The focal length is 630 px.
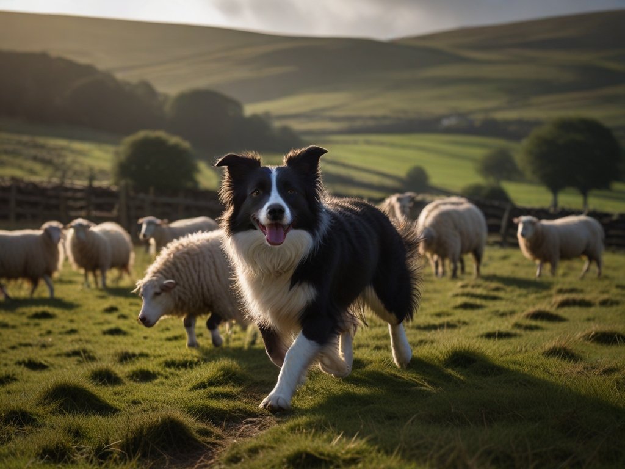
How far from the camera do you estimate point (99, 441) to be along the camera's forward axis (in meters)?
4.78

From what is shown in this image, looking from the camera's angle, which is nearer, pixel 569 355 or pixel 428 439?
pixel 428 439

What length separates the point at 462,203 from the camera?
1723 cm

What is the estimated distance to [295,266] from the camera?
5297mm

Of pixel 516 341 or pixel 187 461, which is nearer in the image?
pixel 187 461

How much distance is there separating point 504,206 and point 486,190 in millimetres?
18174

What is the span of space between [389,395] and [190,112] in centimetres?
6035

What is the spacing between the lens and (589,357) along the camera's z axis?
675 centimetres

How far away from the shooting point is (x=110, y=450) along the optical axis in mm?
4625

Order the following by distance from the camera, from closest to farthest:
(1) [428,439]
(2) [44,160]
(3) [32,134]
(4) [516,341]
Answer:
(1) [428,439], (4) [516,341], (2) [44,160], (3) [32,134]

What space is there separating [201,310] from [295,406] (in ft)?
12.9

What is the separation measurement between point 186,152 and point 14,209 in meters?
9.07

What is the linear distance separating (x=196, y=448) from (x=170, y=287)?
13.3ft

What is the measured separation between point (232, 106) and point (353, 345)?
61153mm

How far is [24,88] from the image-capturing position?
2456 inches

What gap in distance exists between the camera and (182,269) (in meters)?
9.02

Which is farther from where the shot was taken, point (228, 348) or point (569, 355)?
point (228, 348)

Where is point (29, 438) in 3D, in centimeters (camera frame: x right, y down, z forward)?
(-221, 159, 491)

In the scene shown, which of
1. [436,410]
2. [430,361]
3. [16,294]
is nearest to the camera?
[436,410]

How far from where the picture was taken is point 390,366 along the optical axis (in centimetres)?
664

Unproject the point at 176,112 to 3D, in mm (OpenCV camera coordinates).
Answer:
(-13721, -12247, 63125)

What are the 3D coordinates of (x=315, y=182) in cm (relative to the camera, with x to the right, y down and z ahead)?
(2, -45, 546)

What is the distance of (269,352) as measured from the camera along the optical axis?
5.77m
